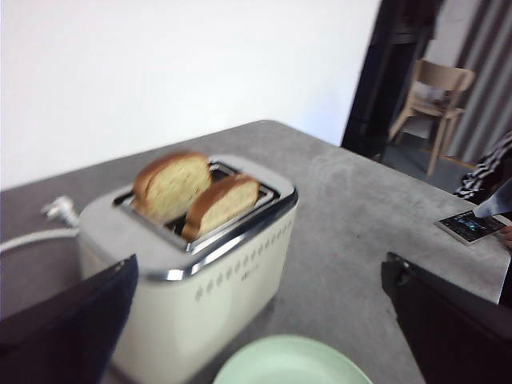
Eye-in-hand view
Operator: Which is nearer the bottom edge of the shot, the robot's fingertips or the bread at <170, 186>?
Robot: the robot's fingertips
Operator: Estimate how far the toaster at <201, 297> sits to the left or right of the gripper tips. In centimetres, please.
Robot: left: 5.9cm
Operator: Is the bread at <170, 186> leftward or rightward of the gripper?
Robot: left
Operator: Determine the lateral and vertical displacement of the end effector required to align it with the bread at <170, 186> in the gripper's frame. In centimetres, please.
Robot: left: 10.3cm, then down: 6.4cm
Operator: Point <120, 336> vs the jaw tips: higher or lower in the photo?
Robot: lower
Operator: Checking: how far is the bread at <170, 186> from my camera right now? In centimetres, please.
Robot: 40.6cm
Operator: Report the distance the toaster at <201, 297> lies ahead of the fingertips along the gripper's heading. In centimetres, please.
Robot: 17.9cm
